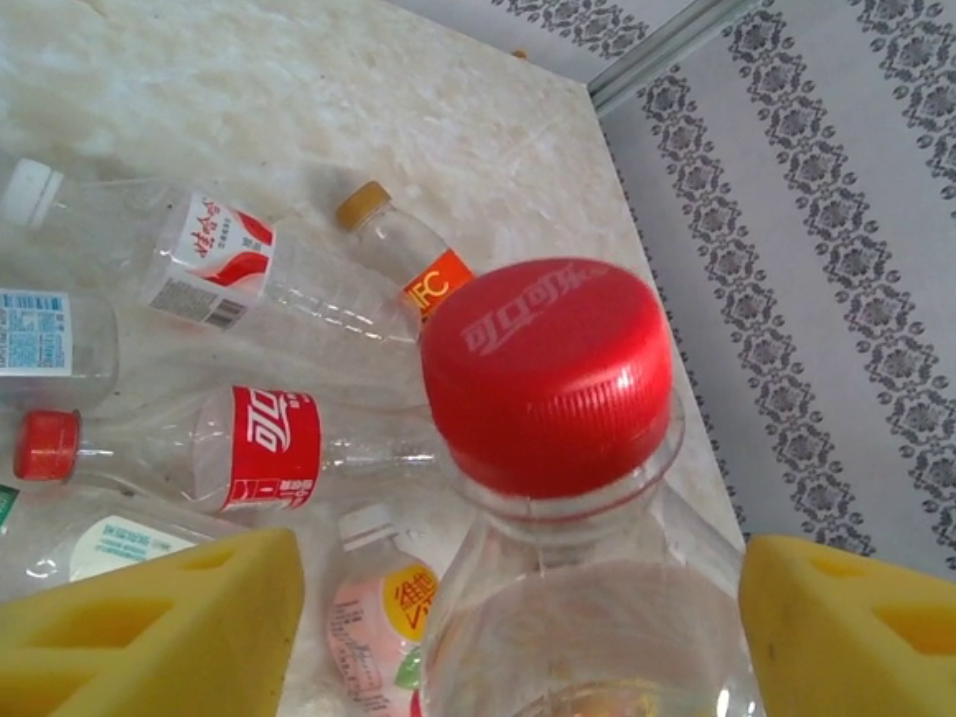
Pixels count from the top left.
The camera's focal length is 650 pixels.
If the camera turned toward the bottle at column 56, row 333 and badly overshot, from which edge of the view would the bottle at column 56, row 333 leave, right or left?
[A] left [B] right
[B] right
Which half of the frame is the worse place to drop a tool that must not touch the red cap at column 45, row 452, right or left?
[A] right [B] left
[B] left
